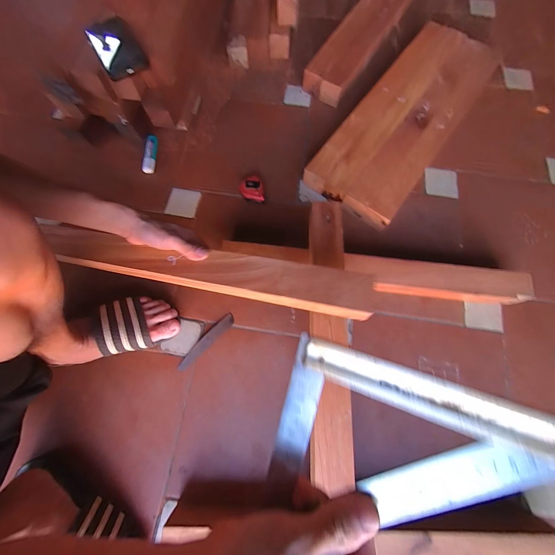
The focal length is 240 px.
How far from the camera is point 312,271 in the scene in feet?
1.125

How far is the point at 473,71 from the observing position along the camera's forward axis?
0.639 m

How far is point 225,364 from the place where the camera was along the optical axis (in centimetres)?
48.5

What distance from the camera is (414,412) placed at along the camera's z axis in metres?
0.164

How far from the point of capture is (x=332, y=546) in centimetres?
15.6

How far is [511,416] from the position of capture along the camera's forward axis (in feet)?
0.481

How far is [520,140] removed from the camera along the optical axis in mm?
640

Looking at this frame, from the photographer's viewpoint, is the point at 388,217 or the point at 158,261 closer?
the point at 158,261

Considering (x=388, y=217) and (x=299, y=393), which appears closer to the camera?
(x=299, y=393)

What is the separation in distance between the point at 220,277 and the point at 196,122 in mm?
499

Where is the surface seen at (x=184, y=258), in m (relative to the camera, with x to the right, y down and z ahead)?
(-0.147, -0.030, 0.381)

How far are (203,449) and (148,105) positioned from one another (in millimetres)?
700

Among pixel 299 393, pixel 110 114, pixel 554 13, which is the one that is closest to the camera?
pixel 299 393

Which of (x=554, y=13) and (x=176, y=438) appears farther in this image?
(x=554, y=13)

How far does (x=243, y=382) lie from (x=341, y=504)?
327mm

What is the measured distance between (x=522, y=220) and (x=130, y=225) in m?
0.821

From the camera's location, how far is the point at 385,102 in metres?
0.597

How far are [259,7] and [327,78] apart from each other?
11.06 inches

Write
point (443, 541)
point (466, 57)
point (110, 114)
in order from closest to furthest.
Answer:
point (443, 541)
point (110, 114)
point (466, 57)

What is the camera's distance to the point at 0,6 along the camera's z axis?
2.413ft

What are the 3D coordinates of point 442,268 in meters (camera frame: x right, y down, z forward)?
(0.327, -0.019, 0.474)

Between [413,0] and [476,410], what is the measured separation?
1.252 m

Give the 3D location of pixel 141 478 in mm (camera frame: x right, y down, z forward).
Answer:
(-240, 355, 424)
